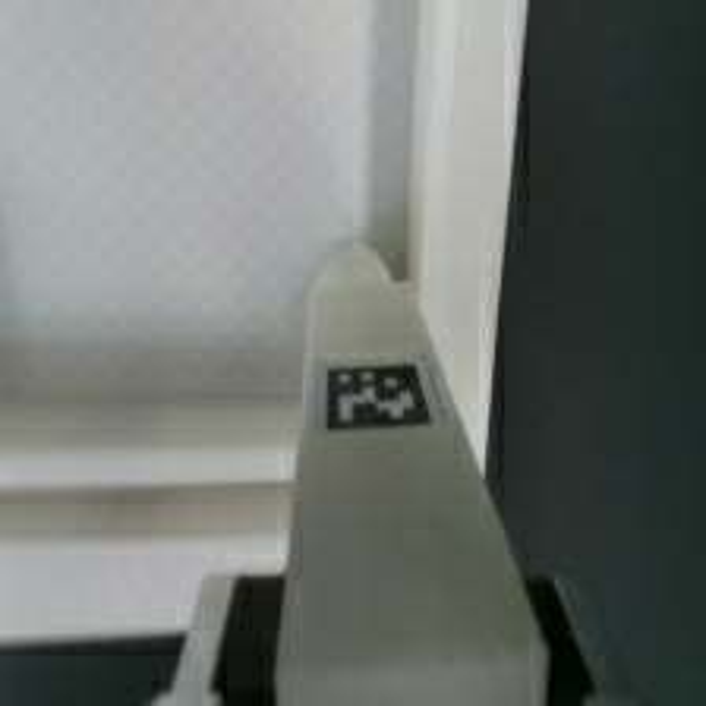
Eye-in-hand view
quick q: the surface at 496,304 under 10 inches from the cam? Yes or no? Yes.
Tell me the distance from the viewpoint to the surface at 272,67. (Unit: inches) 6.8 inches.
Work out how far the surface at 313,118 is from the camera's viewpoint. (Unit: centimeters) 17.6 centimeters.
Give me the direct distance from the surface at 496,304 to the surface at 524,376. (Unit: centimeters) 4.5 centimeters.
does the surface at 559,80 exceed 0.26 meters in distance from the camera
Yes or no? No.
